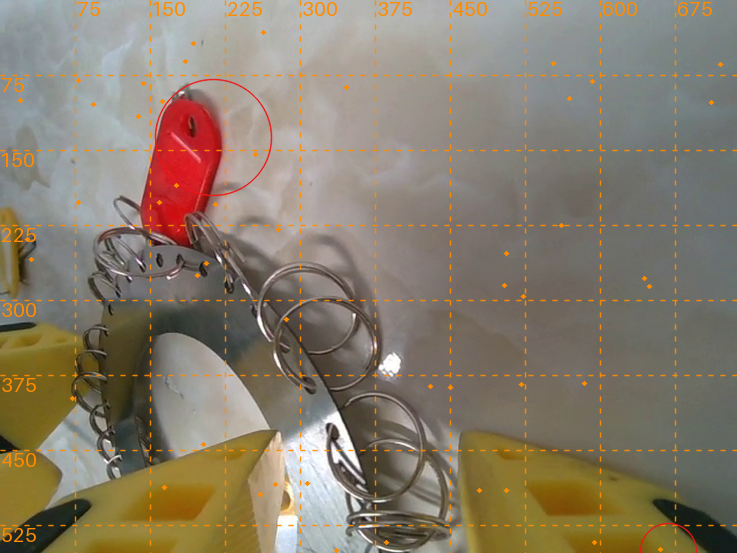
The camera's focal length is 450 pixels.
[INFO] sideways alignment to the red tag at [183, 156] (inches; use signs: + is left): +2.0
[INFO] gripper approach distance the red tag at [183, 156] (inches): 2.2
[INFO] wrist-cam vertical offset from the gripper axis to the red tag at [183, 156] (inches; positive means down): -2.0
